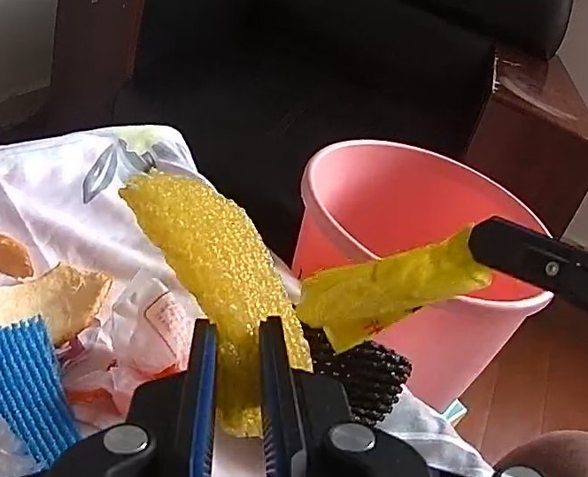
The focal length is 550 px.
How far does the spot at x=57, y=96 lie from the point of view of this shot?
(1) 52.6 cm (2) 92.7 cm (3) 29.9 cm
(2)
The spot at x=465, y=85 — depth?
(1) 106.7 cm (2) 230.8 cm (3) 156.9 cm
(1)
Which has the larger depth value, the spot at x=455, y=241 or the spot at x=136, y=122?
(1) the spot at x=455, y=241 (2) the spot at x=136, y=122
(2)
